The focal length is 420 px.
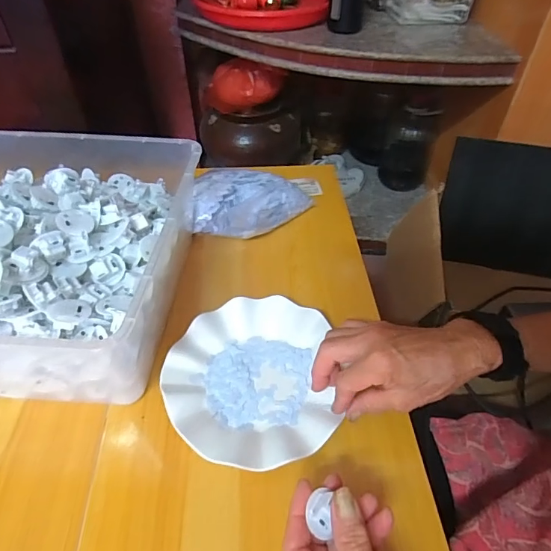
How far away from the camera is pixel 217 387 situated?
443mm

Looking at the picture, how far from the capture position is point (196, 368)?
451 millimetres

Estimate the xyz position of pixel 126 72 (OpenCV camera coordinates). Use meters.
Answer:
(-0.426, -0.584, 1.204)

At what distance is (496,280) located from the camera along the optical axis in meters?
0.83

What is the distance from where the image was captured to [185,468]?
1.352 ft

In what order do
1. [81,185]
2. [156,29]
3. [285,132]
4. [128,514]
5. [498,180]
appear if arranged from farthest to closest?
[285,132], [156,29], [498,180], [81,185], [128,514]

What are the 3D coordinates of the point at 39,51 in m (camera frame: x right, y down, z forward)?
(-0.376, -0.360, 0.675)

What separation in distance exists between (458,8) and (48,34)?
0.89 meters

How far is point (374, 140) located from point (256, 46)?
616mm

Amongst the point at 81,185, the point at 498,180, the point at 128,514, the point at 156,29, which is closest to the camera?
the point at 128,514

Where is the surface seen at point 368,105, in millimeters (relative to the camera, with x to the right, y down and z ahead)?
(297, -538, 1299)

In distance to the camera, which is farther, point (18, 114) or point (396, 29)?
point (396, 29)

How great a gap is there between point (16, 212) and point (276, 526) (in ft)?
1.19

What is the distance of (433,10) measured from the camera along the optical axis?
96.0cm

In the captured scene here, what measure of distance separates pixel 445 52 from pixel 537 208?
1.292 feet

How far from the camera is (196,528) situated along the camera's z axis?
1.252 feet

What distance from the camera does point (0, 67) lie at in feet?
2.23

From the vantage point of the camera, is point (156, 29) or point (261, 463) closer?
point (261, 463)

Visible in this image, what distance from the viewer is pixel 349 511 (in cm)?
30.2

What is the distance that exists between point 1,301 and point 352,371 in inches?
11.44

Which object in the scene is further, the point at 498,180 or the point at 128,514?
the point at 498,180

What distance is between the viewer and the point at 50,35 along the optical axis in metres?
0.66
